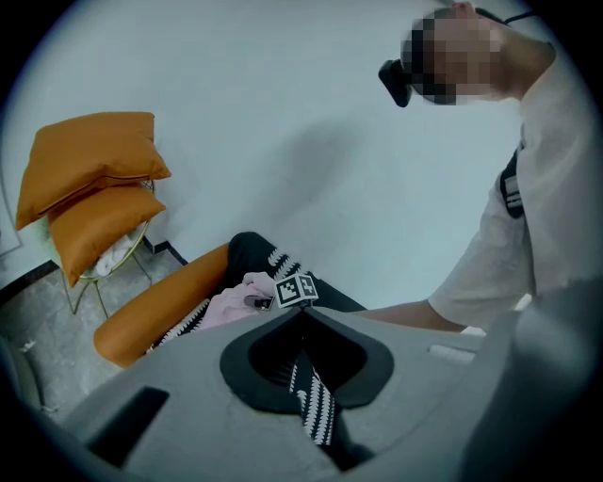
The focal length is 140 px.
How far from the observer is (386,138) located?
1.367 feet

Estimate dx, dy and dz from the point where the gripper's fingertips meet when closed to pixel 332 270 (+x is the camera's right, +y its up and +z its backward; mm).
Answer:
(130, -92, -521)

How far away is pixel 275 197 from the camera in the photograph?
1.902 ft

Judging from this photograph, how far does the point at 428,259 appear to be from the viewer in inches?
20.17

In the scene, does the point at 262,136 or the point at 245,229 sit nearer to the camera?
the point at 262,136

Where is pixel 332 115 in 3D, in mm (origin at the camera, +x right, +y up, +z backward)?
(114, 466, -430)

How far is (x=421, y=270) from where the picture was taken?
0.53 m

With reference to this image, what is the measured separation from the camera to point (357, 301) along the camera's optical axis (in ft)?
2.15

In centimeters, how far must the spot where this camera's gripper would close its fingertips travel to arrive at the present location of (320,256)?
51.7

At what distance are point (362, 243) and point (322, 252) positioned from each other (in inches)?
6.79

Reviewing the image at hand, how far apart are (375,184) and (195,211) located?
2.995 feet

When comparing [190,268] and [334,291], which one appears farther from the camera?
[334,291]

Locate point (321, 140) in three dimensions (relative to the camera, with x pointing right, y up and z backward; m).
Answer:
(0.075, 0.370, -0.471)

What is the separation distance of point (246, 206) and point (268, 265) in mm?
287

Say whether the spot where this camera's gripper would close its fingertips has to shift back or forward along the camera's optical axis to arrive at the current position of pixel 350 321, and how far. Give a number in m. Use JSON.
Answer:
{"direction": "back", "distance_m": 0.029}

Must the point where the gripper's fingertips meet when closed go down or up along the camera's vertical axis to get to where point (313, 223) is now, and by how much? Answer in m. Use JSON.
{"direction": "up", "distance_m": 0.116}

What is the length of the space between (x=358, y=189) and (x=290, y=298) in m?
0.45

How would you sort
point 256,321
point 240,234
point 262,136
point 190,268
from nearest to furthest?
point 256,321 < point 190,268 < point 262,136 < point 240,234

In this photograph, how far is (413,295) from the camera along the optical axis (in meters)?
0.58

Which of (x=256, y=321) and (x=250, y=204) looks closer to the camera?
(x=256, y=321)

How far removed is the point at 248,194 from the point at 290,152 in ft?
0.84

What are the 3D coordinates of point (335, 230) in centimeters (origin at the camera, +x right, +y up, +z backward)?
(13.9, 3.5, -57.0)

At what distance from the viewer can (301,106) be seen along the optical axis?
43.8 centimetres

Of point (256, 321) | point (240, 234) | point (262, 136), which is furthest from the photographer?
point (240, 234)

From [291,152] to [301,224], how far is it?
297 mm

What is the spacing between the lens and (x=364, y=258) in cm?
58.0

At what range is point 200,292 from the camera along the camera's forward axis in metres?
0.46
